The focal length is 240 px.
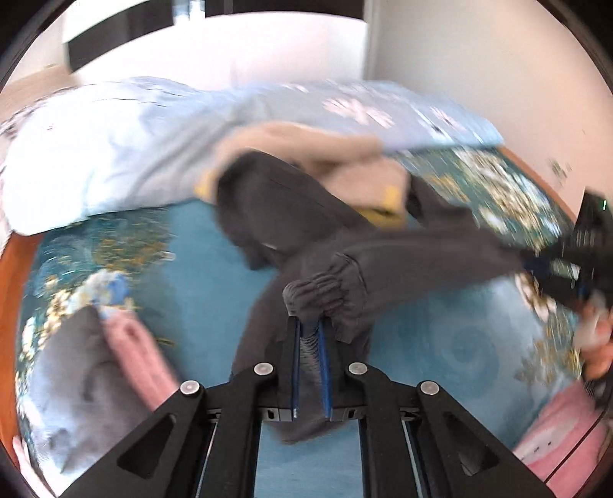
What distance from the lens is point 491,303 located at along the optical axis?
31.3 cm

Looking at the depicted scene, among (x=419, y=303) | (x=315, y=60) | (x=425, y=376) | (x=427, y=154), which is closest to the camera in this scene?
(x=425, y=376)

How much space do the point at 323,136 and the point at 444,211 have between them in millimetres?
245

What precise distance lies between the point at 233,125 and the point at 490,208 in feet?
2.312

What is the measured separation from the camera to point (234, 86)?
1.142 m

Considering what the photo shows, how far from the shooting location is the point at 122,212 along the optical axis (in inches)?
17.27

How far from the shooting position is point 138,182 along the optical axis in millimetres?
388

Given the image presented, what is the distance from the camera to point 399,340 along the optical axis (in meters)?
0.289

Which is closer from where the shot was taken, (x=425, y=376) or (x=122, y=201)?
(x=425, y=376)

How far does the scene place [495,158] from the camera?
0.693m

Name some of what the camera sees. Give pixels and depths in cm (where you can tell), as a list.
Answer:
- pale blue quilt [115,153]
- dark grey garment [291,214]: 26.7 cm

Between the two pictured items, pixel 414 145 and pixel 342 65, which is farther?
pixel 342 65

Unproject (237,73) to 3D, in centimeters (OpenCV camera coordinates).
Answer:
(-42.4, -118.8, 108.2)

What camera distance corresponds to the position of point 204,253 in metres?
0.372

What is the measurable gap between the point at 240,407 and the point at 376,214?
1.058ft

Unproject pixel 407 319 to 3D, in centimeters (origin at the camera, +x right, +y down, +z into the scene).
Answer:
(14.5, 8.1, 30.7)

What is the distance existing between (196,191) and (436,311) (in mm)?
484

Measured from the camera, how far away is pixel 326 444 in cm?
21.0
